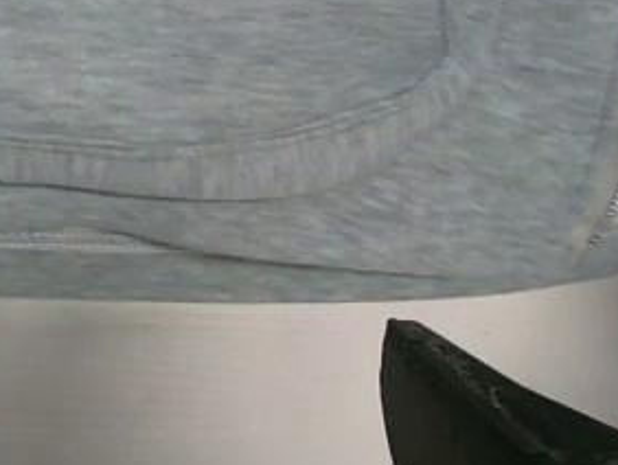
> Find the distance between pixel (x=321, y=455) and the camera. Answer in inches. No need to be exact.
Approximately 12 inches.
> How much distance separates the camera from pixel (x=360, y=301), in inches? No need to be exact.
I'd say 11 inches.
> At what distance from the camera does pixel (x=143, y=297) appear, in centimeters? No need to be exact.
Roughly 26 centimeters.
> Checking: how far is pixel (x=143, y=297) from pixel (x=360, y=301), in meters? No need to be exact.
About 0.07 meters apart.
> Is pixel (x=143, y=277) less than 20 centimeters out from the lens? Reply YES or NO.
NO
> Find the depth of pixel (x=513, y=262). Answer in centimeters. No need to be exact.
About 29 centimeters.
